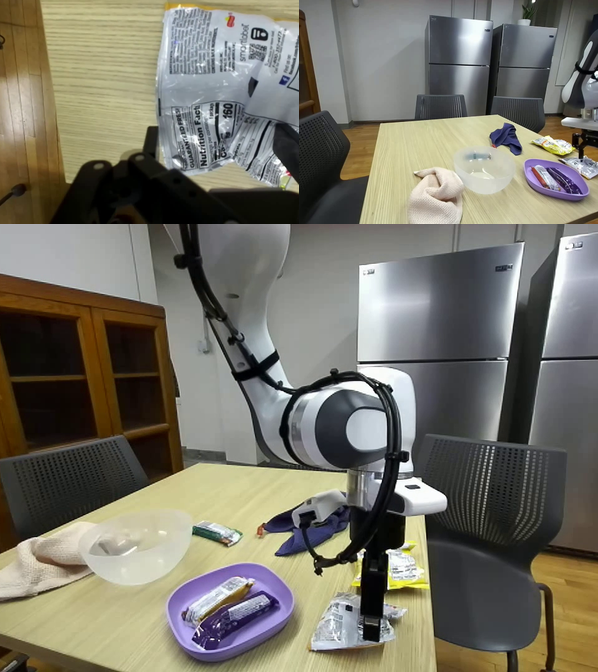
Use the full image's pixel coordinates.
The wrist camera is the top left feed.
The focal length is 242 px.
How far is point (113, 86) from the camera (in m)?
0.198
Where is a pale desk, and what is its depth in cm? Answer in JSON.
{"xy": [100, 75], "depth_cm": 19.7}
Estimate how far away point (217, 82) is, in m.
0.157
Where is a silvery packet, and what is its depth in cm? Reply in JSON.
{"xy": [209, 87], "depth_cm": 15.9}
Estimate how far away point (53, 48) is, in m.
0.197
